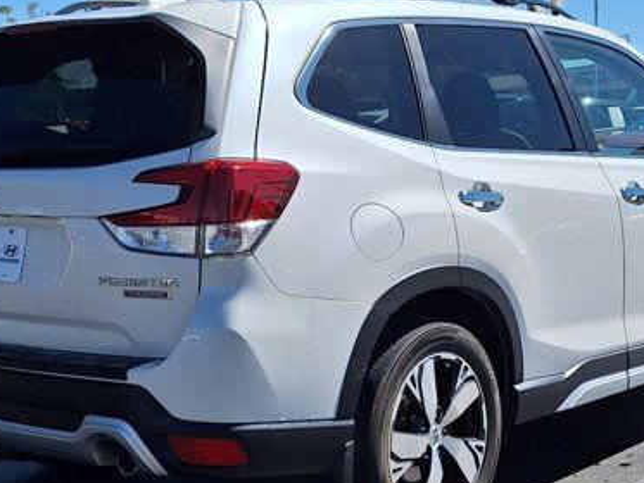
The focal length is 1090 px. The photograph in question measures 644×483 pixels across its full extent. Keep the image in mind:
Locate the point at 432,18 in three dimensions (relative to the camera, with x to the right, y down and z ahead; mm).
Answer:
(405, -820, 3999)

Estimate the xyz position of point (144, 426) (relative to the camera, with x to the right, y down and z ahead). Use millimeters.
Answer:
(-512, 534, 3142)

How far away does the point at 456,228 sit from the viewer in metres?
3.64

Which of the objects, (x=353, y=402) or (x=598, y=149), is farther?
(x=598, y=149)

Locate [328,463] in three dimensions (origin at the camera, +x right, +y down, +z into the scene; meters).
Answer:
(0.02, 0.68, 3.34)

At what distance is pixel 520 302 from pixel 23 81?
1.90 m

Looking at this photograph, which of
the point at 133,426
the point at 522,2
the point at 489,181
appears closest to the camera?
the point at 133,426

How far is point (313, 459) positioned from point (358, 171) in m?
0.90

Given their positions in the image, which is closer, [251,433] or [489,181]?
[251,433]

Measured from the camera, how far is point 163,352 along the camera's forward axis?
124 inches

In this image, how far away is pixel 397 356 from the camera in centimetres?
348

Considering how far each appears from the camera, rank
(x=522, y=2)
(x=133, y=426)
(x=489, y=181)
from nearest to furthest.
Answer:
(x=133, y=426) < (x=489, y=181) < (x=522, y=2)

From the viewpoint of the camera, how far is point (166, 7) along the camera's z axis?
11.2 feet

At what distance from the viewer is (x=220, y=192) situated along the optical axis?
123 inches

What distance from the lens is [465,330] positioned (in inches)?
148

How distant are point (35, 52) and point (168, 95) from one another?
2.27 feet

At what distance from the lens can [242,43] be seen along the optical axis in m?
3.32

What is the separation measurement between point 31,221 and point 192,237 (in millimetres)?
600

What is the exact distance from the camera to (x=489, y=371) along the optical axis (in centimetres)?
382

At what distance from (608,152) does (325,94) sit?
1.52m

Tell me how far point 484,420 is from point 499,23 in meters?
1.55

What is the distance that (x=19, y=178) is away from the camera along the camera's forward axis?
343 centimetres

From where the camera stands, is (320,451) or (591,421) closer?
(320,451)
